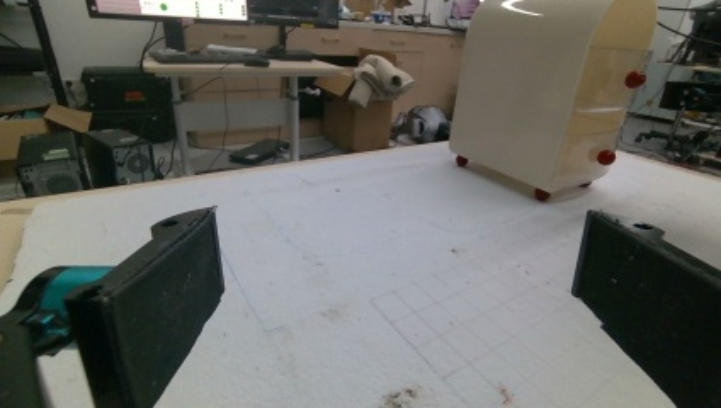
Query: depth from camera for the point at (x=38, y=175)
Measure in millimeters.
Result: The point at (x=38, y=175) sits about 1199 mm away.
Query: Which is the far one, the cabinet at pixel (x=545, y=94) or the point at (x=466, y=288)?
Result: the cabinet at pixel (x=545, y=94)
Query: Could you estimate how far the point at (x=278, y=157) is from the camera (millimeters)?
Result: Roughly 2270 mm.
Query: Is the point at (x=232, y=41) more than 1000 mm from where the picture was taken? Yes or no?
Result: Yes
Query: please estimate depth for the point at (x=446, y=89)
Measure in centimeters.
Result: Depth: 345.6 cm.
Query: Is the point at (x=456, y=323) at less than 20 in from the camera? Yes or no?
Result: Yes
